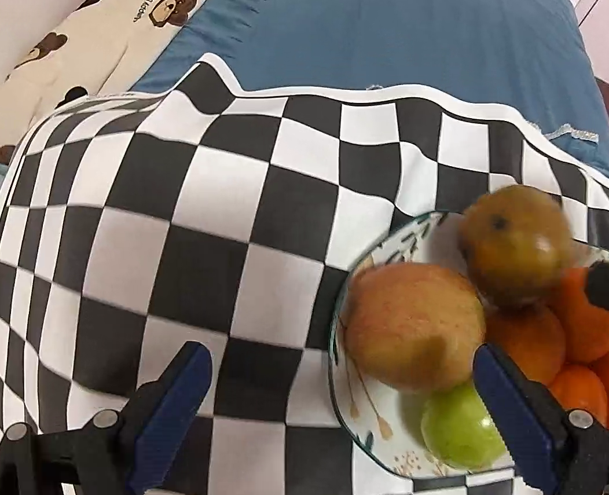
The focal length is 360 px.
Q1. How far away does the point at (x=157, y=65) sit from the point where this was shot?
A1. 68.1 centimeters.

Q2. Estimate depth: the black-and-white checked cloth at (x=234, y=222).
A2. 16.5 centimeters.

Q3. Tell me how far it is between the leaf-patterned plate at (x=378, y=424) and the blue sheet at (x=396, y=13).
A3. 87.4 centimeters.

Q4. Check: the point at (x=534, y=261) nearer than 10 centimeters to camera? Reply YES or NO.
A4. NO.

Q5. Which is the far one, the reddish apple at (x=413, y=325) or the leaf-patterned plate at (x=378, y=424)?
A5. The leaf-patterned plate.

Q6. Using depth, how far is the reddish apple at (x=413, y=325) from the black-and-white checked cloth at (x=234, y=222)?
A6. 9.3 centimeters.

